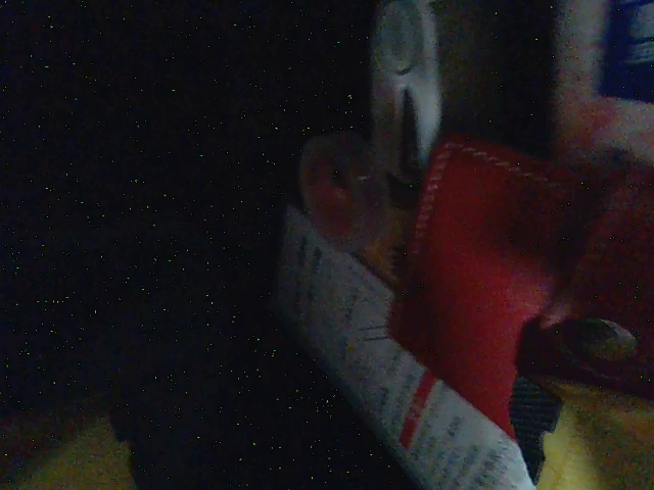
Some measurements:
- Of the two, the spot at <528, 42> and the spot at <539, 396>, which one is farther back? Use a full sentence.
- Comparing the spot at <539, 396> and the spot at <528, 42>, the more distant object is the spot at <528, 42>.
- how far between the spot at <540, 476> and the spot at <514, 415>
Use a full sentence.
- The vector from the spot at <540, 476> to the spot at <514, 415> has a length of 1.3 cm.
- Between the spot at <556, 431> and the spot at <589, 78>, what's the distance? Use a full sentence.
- The distance separating the spot at <556, 431> and the spot at <589, 78> is roughly 10.0 cm.
